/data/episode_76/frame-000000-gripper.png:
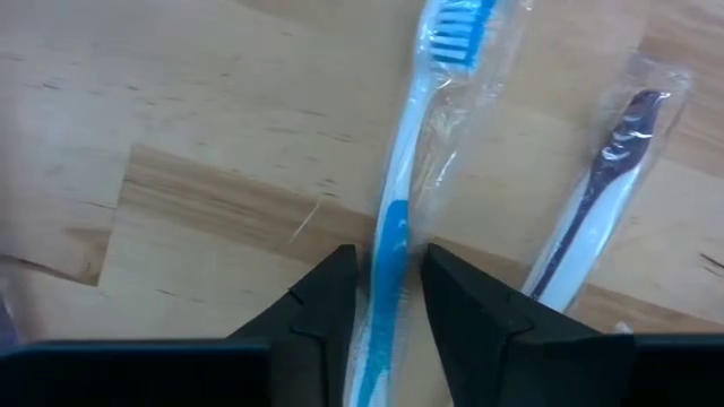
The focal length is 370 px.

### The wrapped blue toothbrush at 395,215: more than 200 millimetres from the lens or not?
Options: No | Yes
No

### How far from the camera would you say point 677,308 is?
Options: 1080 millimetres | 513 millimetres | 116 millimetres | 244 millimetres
116 millimetres

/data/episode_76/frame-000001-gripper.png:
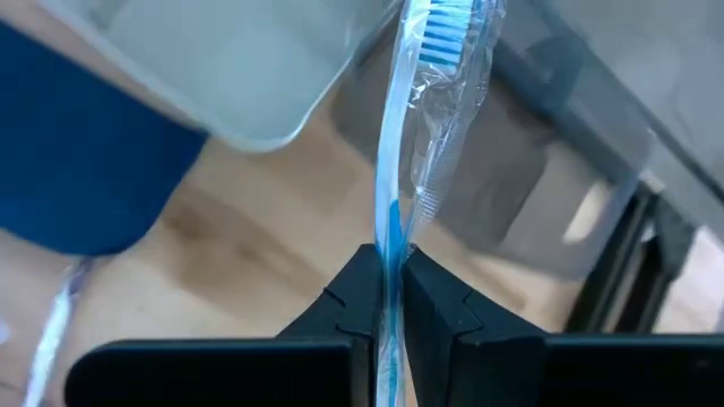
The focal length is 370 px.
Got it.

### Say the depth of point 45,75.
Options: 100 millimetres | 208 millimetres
208 millimetres

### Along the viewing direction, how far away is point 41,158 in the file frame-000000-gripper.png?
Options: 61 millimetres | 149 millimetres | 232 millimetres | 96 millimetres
96 millimetres

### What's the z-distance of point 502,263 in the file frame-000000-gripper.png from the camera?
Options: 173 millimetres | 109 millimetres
109 millimetres

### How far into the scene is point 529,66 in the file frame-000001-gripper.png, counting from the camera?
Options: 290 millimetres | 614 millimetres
290 millimetres

